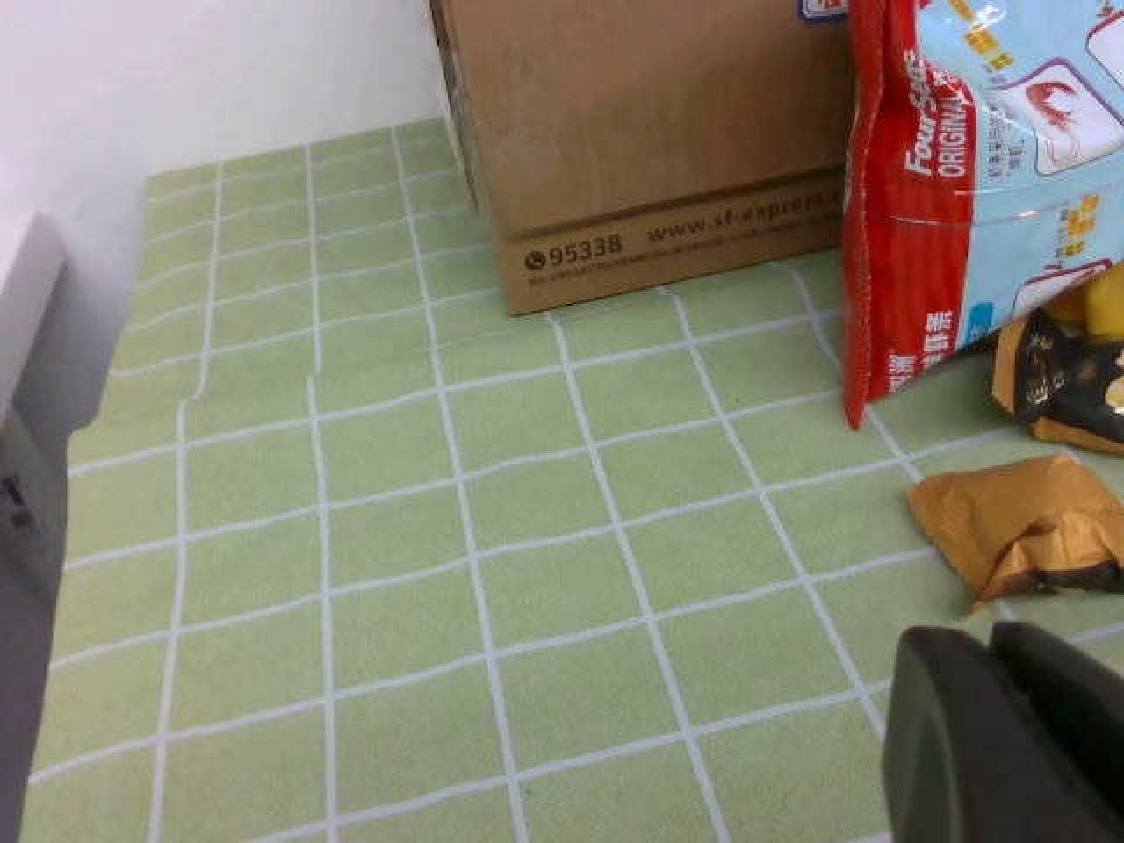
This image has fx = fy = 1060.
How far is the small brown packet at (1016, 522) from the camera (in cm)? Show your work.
Physical size ≈ 3.6 cm
Edge pixels: (1010, 463), (1025, 591)
Size in pixels = √((1025 - 1010)² + (591 - 463)²) = 129 px
Depth = focal length × physical size / size in pixels = 1060 × 3.6 / 129 = 29.6 cm
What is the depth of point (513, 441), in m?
0.382
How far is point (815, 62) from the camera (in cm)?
38.4
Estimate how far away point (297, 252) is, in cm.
50.8
